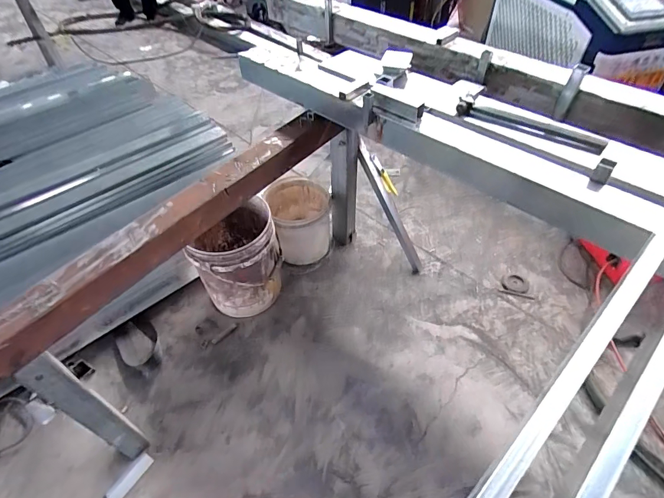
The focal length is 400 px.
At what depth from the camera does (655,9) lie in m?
1.336

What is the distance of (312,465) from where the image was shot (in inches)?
44.39

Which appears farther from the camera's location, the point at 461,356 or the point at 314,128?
the point at 461,356

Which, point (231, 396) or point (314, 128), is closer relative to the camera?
point (314, 128)

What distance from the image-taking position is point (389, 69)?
3.692 feet

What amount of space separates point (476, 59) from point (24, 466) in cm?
175.3

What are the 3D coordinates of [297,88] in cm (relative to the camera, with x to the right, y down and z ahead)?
(-9.8, -46.0, 114.1)

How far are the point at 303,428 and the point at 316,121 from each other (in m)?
0.917

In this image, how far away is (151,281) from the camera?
1.458m

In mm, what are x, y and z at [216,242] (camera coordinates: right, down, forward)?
(-449, -27, 1542)

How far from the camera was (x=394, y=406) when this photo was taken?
4.010ft

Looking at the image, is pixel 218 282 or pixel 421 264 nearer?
pixel 218 282

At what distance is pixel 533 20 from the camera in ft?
5.395

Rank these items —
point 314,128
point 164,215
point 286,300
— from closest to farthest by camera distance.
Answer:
point 164,215
point 314,128
point 286,300

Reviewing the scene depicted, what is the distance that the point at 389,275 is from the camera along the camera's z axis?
157.2 centimetres

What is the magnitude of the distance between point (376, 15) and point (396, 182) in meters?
0.827

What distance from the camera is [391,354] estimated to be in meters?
1.351

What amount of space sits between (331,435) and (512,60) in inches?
45.75

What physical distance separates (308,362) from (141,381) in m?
0.562

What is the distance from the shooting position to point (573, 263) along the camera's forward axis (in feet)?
5.077

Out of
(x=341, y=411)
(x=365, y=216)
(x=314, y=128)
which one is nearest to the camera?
(x=314, y=128)

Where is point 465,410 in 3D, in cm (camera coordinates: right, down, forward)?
(40.9, 49.6, 121.7)

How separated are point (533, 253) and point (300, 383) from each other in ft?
3.433
